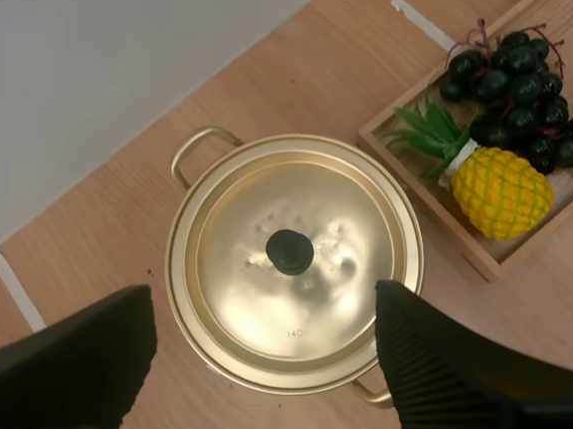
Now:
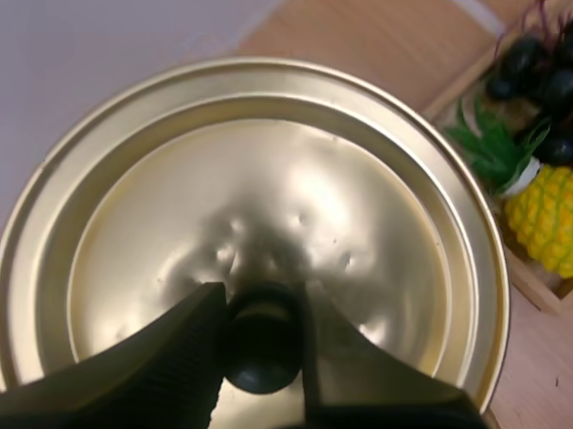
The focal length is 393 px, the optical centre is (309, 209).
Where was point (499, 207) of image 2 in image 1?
[447, 182]
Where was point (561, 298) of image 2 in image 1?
[500, 263]
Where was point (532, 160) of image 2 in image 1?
[470, 140]
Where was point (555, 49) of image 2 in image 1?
[492, 58]
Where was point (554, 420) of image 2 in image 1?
hidden
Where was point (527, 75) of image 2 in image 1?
[469, 77]
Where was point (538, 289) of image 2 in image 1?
[480, 254]
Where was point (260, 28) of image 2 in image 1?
[261, 43]
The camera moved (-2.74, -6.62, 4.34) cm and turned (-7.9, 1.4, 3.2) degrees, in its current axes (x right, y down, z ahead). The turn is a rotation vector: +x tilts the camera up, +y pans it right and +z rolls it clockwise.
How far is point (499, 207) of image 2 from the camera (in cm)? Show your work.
In image 1: (447, 182)
Lens distortion: small
Corrected for the turn = (447, 182) rotated by (7.9, -1.4, -3.2) degrees = (436, 120)
Disparity in y = 120 - 207 = -87 px
Pixels from centre = 120 - 209 = -89 px
Depth = (focal length * move down - pixels from centre * move ahead) / disparity = (393 * (-6.62) - (-89) * 4.34) / (-87) = (-2601.66 - (-386.26)) / (-87) = -2215.4 / (-87) = 25.5 cm
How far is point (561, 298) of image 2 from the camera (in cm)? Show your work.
In image 1: (500, 263)
Lens distortion: small
Corrected for the turn = (500, 263) rotated by (7.9, -1.4, -3.2) degrees = (488, 198)
Disparity in y = 198 - 298 = -100 px
Pixels from centre = 198 - 209 = -11 px
Depth = (focal length * move down - pixels from centre * move ahead) / disparity = (393 * (-6.62) - (-11) * 4.34) / (-100) = (-2601.66 - (-47.74)) / (-100) = -2553.92 / (-100) = 25.5 cm
